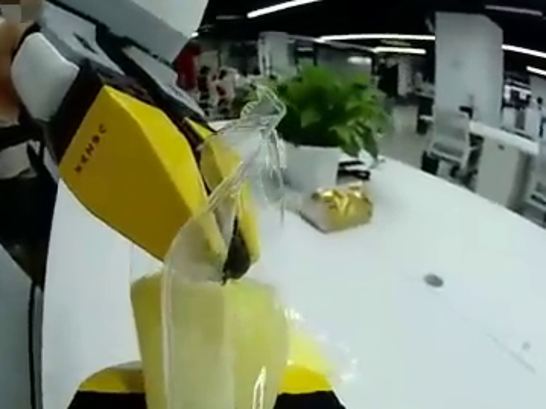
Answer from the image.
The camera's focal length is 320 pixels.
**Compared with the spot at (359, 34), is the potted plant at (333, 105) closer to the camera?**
yes

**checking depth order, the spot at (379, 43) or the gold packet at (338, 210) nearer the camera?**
gold packet at (338, 210)

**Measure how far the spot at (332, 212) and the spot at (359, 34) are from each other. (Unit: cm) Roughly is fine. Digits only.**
541

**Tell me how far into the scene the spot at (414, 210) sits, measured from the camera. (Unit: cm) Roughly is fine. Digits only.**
78

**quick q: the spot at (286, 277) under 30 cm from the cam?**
no

